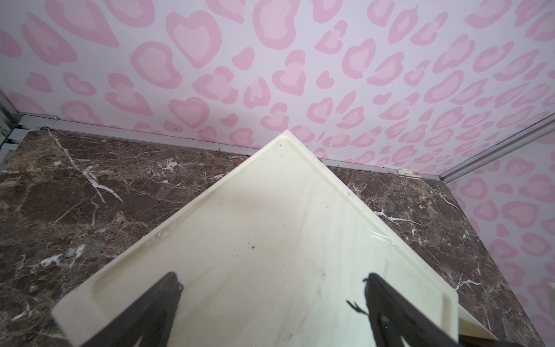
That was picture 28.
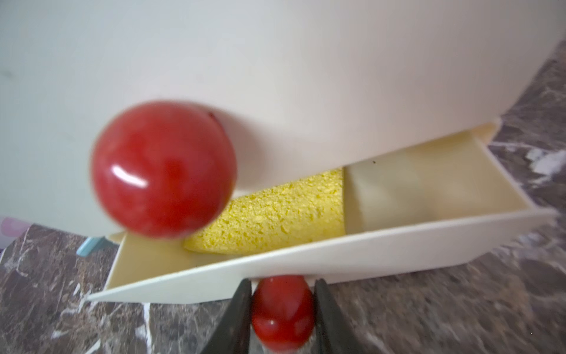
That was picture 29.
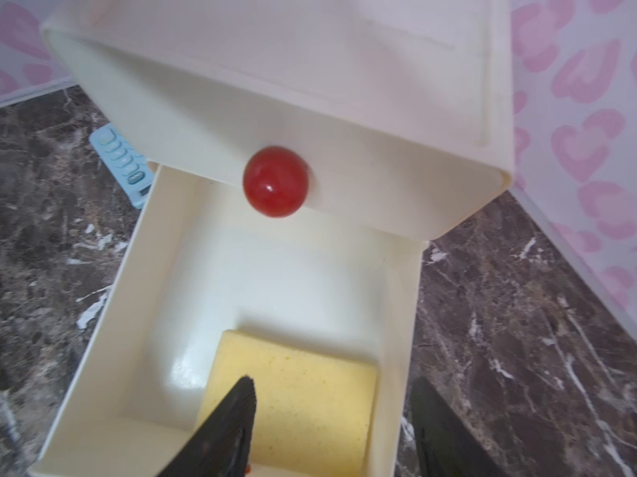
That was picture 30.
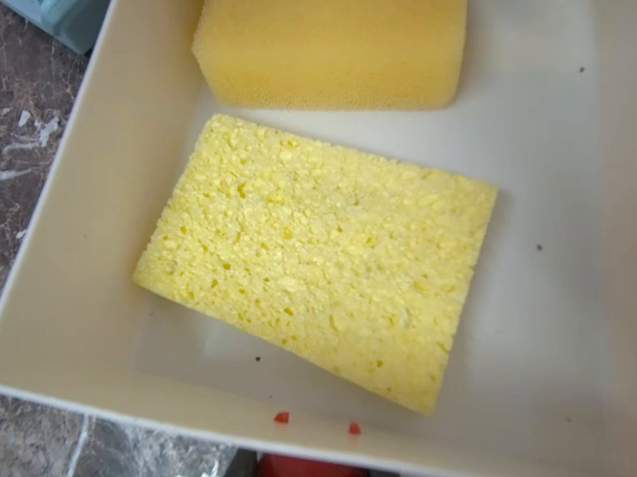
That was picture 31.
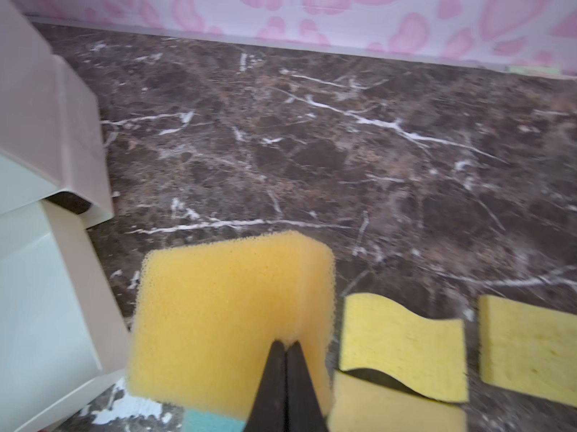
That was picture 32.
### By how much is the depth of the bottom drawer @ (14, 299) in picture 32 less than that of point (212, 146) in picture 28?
6.1 inches

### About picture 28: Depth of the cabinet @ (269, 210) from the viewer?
5.4 inches

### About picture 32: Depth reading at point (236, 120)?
14.1 inches

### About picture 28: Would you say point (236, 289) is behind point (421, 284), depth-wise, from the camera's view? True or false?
false

